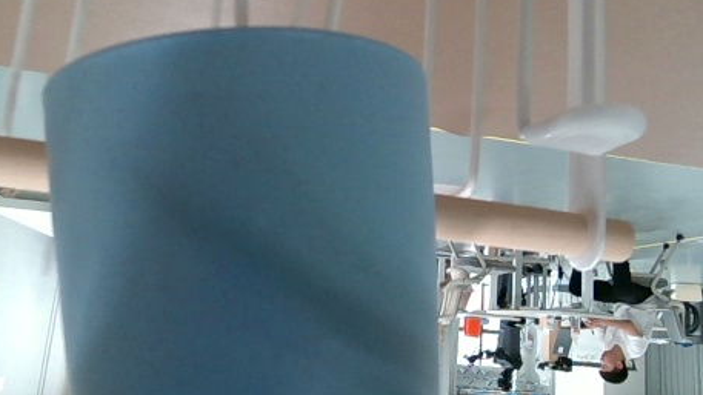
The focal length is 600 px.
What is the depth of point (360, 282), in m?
0.095
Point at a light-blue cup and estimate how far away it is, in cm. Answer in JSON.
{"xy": [242, 297], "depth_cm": 8.9}
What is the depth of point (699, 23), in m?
0.371
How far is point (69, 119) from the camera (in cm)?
9.5
